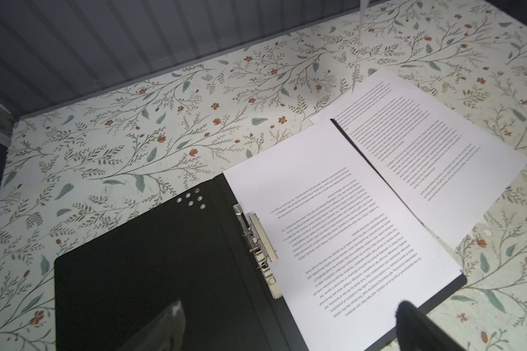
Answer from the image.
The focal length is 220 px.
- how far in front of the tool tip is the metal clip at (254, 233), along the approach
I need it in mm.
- Approx. 192 mm.
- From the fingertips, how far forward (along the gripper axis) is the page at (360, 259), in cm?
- Approx. 15.9 cm.
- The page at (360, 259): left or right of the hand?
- Right.
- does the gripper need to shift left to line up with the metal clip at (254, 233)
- Yes.
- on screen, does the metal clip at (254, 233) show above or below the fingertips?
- Above.
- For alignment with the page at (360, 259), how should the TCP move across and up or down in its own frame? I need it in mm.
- Right 99 mm, then down 120 mm.
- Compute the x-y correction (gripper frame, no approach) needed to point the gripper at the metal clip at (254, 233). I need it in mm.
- Left 47 mm, then down 102 mm.
